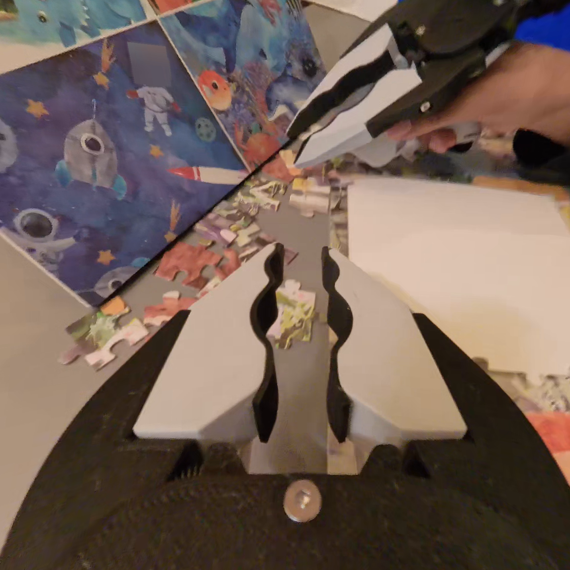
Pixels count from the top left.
Q: Depth of the surface at column 504, row 165 from the viewer in millimeters? A rough figure will do. Tell me briefly.
A: Somewhere near 294 mm.
Q: Depth of the shiny metal screw seen at column 301, row 500 from the viewer in millimeters? A rough figure will do. Tell me briefly.
A: Somewhere near 52 mm.
Q: Depth of the surface at column 4, row 148 from the viewer in millimeters? A rough figure will do. Tell me briefly.
A: Somewhere near 166 mm.
Q: Depth of the surface at column 346, row 110 from the viewer in millimeters? A rough figure will do. Tell me briefly.
A: Somewhere near 220 mm.
Q: Depth of the surface at column 553, row 40 from the viewer in millimeters? A rough figure will do. Tell me briefly.
A: Somewhere near 351 mm.
Q: Depth of the surface at column 556, row 229 from the viewer in millimeters? A rough figure will do. Tell me briefly.
A: Somewhere near 250 mm.
